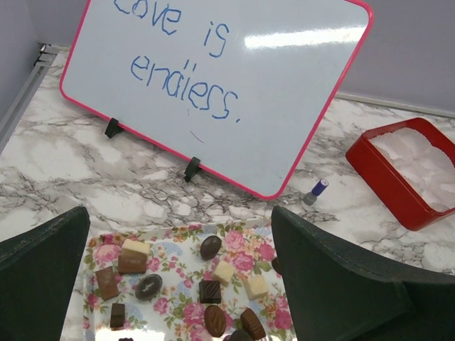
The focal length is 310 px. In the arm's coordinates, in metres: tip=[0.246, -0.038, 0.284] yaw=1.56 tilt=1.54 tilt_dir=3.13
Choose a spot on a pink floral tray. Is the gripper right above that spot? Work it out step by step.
Pink floral tray: pixel (165, 319)
Going straight down, the gripper lands at: (151, 331)
Gap right in the picture ≈ 0.016 m
Gap up in the picture ≈ 0.013 m
Picture right, in the arm's axes = (cos(yaw), sin(yaw)) = (cos(1.56), sin(1.56)) = (0.011, 1.000)
Picture up, in the arm's axes = (-sin(yaw), cos(yaw)) = (-1.000, 0.011)
Move = gap right * picture right + gap up * picture up = 0.016 * (0.011, 1.000) + 0.013 * (-1.000, 0.011) = (-0.013, 0.016) m
Target = tip + move = (0.246, -0.038) + (-0.013, 0.016) = (0.233, -0.022) m
Distance to move = sqrt((-0.013)^2 + 0.016^2) = 0.021 m
Lined up (within 0.02 m)? 0.021 >= 0.02, so no
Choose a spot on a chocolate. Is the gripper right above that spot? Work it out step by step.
Chocolate: pixel (209, 285)
Going straight down, the gripper lands at: (151, 331)
Gap right in the picture ≈ 0.068 m
Gap up in the picture ≈ 0.051 m
Picture right, in the arm's axes = (cos(yaw), sin(yaw)) = (cos(1.56), sin(1.56)) = (0.011, 1.000)
Picture up, in the arm's axes = (-sin(yaw), cos(yaw)) = (-1.000, 0.011)
Move = gap right * picture right + gap up * picture up = 0.068 * (0.011, 1.000) + 0.051 * (-1.000, 0.011) = (-0.050, 0.069) m
Target = tip + move = (0.246, -0.038) + (-0.050, 0.069) = (0.196, 0.031) m
Distance to move = sqrt((-0.050)^2 + 0.069^2) = 0.085 m
Lined up (within 0.02 m)? 0.085 >= 0.02, so no
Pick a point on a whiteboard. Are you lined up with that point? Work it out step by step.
Whiteboard: pixel (212, 74)
Going straight down, the gripper lands at: (151, 331)
Gap right in the picture ≈ 0.059 m
Gap up in the picture ≈ 0.330 m
Picture right, in the arm's axes = (cos(yaw), sin(yaw)) = (cos(1.56), sin(1.56)) = (0.011, 1.000)
Picture up, in the arm's axes = (-sin(yaw), cos(yaw)) = (-1.000, 0.011)
Move = gap right * picture right + gap up * picture up = 0.059 * (0.011, 1.000) + 0.330 * (-1.000, 0.011) = (-0.329, 0.063) m
Target = tip + move = (0.246, -0.038) + (-0.329, 0.063) = (-0.083, 0.025) m
Distance to move = sqrt((-0.329)^2 + 0.063^2) = 0.335 m
Lined up (within 0.02 m)? 0.335 >= 0.02, so no
